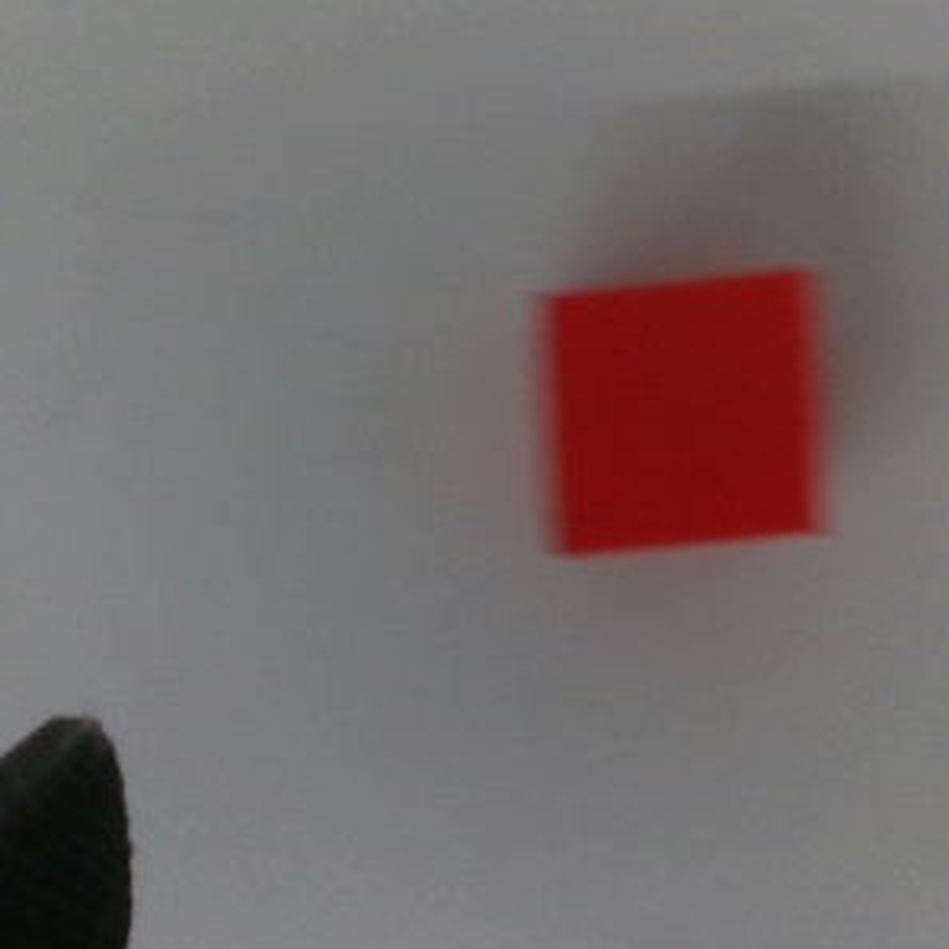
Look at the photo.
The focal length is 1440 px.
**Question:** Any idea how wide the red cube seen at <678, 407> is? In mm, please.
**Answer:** Around 49 millimeters across.

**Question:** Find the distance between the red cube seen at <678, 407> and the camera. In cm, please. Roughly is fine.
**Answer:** Its depth is about 25 centimeters.

